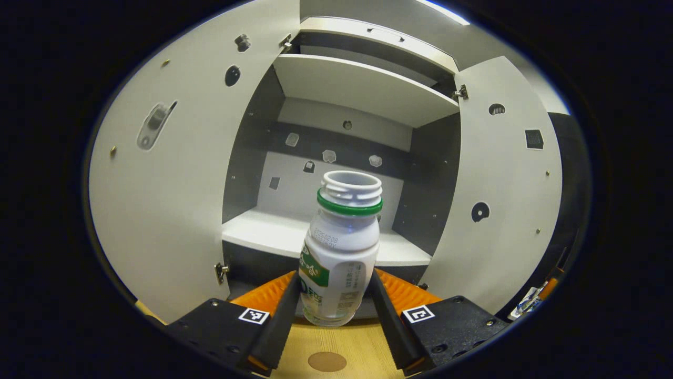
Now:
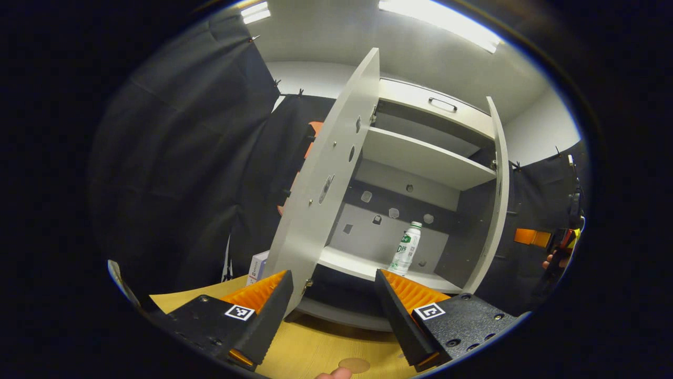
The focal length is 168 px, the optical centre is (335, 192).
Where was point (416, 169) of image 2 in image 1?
[354, 102]
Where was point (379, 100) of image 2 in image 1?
[301, 31]
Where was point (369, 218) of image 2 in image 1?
[299, 166]
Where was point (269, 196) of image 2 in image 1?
hidden
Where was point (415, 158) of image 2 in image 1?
[348, 86]
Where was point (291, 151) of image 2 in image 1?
hidden
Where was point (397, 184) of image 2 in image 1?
[331, 121]
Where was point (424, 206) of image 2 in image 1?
[368, 146]
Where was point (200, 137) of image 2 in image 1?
out of view
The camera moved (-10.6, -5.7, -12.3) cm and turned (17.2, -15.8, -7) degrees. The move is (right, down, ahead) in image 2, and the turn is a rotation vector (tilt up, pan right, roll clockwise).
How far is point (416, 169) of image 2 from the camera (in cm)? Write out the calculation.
In image 1: (354, 102)
Lens distortion: too large to triangulate
Depth by eye ≈ 63.1 cm
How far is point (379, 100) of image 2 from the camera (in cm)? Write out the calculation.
In image 1: (301, 31)
Lens distortion: too large to triangulate
Depth by eye ≈ 49.5 cm
